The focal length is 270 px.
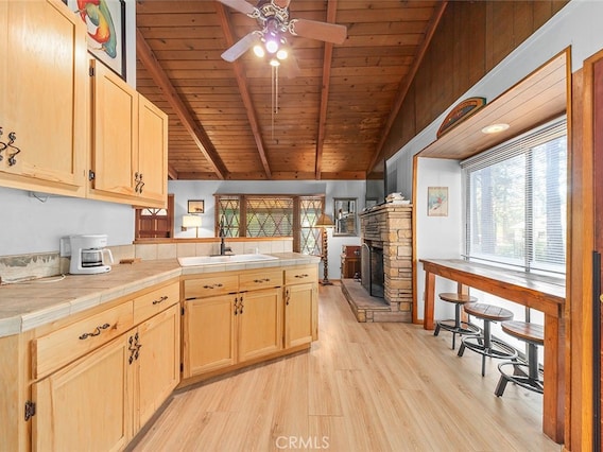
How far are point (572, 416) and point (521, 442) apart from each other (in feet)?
1.15

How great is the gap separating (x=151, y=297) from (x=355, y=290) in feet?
11.3

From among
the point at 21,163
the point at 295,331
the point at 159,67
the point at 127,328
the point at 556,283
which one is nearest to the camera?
the point at 21,163

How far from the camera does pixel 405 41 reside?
3269 millimetres

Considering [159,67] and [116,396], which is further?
[159,67]

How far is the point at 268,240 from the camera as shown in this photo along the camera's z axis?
10.0 ft

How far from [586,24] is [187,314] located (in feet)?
9.25

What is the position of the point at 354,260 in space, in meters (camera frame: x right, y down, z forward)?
(1.16, 0.76, 5.84)

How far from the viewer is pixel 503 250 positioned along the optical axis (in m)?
2.76

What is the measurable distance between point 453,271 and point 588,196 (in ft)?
4.95

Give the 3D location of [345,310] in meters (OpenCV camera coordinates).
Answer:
(0.67, 1.27, 4.00)

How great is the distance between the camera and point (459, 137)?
8.81 feet

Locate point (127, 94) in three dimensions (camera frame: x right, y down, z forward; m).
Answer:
(-1.15, -0.87, 1.79)

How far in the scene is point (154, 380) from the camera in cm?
162

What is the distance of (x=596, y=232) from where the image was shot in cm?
121

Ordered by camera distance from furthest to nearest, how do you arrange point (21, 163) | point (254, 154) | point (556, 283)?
point (254, 154) > point (556, 283) > point (21, 163)

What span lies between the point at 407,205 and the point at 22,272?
3.49m

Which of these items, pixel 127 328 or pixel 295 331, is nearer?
pixel 127 328

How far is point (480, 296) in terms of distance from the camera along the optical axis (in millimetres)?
3154

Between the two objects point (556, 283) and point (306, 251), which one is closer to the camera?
point (556, 283)

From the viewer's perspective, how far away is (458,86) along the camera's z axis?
2515 millimetres

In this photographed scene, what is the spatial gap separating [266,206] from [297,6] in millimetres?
3956

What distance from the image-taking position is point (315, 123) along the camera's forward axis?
473 cm
